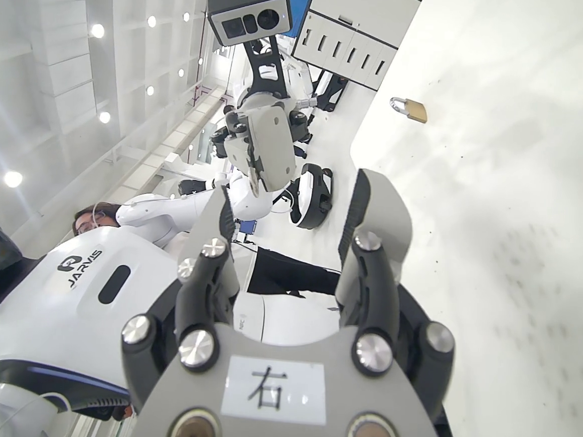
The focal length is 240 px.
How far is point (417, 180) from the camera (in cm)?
37.8
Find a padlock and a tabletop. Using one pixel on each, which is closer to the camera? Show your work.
Padlock: at (410, 111), depth ~ 39.4 cm
Tabletop: at (503, 85), depth ~ 26.9 cm
Depths: 26.9 < 39.4
Closer: tabletop
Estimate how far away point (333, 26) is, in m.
1.753
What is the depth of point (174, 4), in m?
4.849
